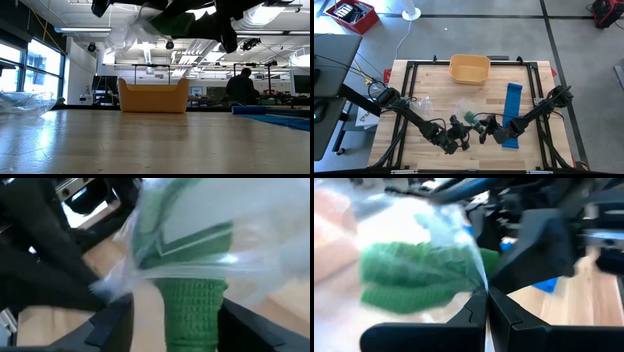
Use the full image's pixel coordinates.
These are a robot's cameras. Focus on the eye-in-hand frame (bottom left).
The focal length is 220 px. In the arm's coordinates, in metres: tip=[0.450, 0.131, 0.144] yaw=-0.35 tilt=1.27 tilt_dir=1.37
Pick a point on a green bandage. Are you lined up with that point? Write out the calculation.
Green bandage: at (192, 324)
Spot straight below the gripper: (173, 300)
Error right in the picture ≈ 0.010 m
Error up in the picture ≈ -0.025 m
Picture right, in the arm's axes = (cos(yaw), sin(yaw)) = (cos(-0.35), sin(-0.35)) = (0.939, -0.343)
Picture up, in the arm's axes = (-sin(yaw), cos(yaw)) = (0.343, 0.939)
Move = error right × picture right + error up × picture up = 0.010 × (0.939, -0.343) + (-0.025) × (0.343, 0.939) = (0.001, -0.027) m
Target = tip + move = (0.450, 0.131) + (0.001, -0.027) = (0.451, 0.104) m
Length of the move = √(0.001² + (-0.027)²) = 0.027 m
Lined up (within 0.02 m)? 0.027 ≥ 0.02, so no
